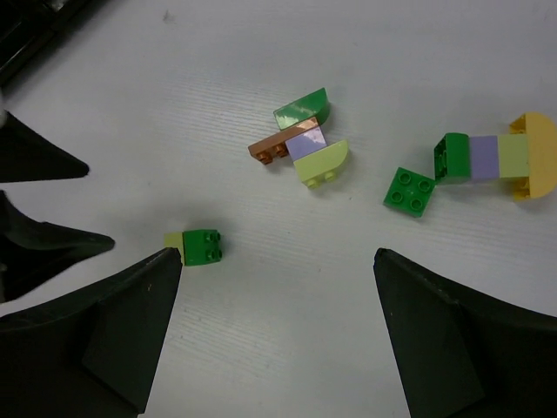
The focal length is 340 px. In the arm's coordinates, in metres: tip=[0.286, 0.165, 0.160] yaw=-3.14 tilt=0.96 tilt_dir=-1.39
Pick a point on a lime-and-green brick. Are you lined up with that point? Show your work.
Lime-and-green brick: pixel (513, 165)
Spot straight below the gripper: (324, 244)
Gap right in the picture ≈ 0.141 m
Gap up in the picture ≈ 0.058 m
Picture right, in the arm's axes = (cos(yaw), sin(yaw)) = (cos(-3.14), sin(-3.14)) = (-1.000, -0.002)
Picture up, in the arm's axes = (-sin(yaw), cos(yaw)) = (0.002, -1.000)
Move = gap right * picture right + gap up * picture up = 0.141 * (-1.000, -0.002) + 0.058 * (0.002, -1.000) = (-0.141, -0.058) m
Target = tip + move = (0.286, 0.165) + (-0.141, -0.058) = (0.145, 0.107) m
Length of the move = sqrt((-0.141)^2 + (-0.058)^2) = 0.152 m
Lined up (within 0.02 m)? 0.152 >= 0.02, so no
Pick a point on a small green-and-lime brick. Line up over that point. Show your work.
Small green-and-lime brick: pixel (202, 243)
Spot straight below the gripper: (324, 244)
Gap right in the picture ≈ -0.103 m
Gap up in the picture ≈ 0.002 m
Picture right, in the arm's axes = (cos(yaw), sin(yaw)) = (cos(-3.14), sin(-3.14)) = (-1.000, -0.002)
Picture up, in the arm's axes = (-sin(yaw), cos(yaw)) = (0.002, -1.000)
Move = gap right * picture right + gap up * picture up = -0.103 * (-1.000, -0.002) + 0.002 * (0.002, -1.000) = (0.103, -0.002) m
Target = tip + move = (0.286, 0.165) + (0.103, -0.002) = (0.389, 0.163) m
Length of the move = sqrt(0.103^2 + (-0.002)^2) = 0.103 m
Already lined up (within 0.02 m)? 0.103 >= 0.02, so no
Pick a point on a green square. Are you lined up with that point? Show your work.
Green square: pixel (411, 189)
Spot straight below the gripper: (324, 244)
Gap right in the picture ≈ 0.072 m
Gap up in the picture ≈ 0.045 m
Picture right, in the arm's axes = (cos(yaw), sin(yaw)) = (cos(-3.14), sin(-3.14)) = (-1.000, -0.002)
Picture up, in the arm's axes = (-sin(yaw), cos(yaw)) = (0.002, -1.000)
Move = gap right * picture right + gap up * picture up = 0.072 * (-1.000, -0.002) + 0.045 * (0.002, -1.000) = (-0.072, -0.045) m
Target = tip + move = (0.286, 0.165) + (-0.072, -0.045) = (0.214, 0.120) m
Length of the move = sqrt((-0.072)^2 + (-0.045)^2) = 0.085 m
Lined up (within 0.02 m)? 0.085 >= 0.02, so no
